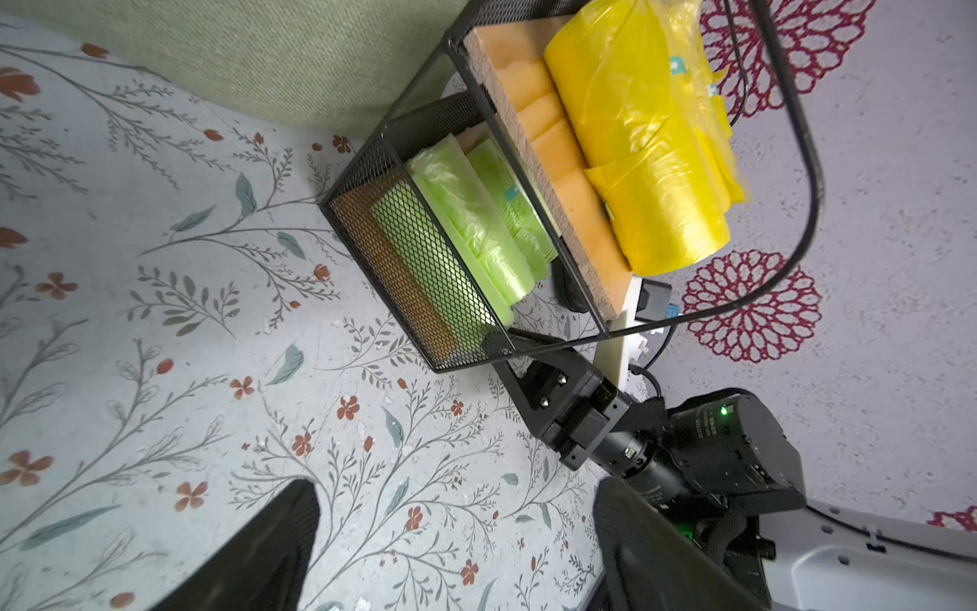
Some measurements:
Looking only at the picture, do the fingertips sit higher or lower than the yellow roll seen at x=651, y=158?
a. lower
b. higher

a

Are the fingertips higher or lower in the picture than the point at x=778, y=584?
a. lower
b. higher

b

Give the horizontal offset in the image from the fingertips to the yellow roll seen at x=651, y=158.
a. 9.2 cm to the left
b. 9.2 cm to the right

b

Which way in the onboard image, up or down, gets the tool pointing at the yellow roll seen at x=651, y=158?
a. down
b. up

b

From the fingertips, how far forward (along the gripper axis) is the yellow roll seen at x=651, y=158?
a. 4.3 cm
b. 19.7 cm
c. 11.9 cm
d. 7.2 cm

c

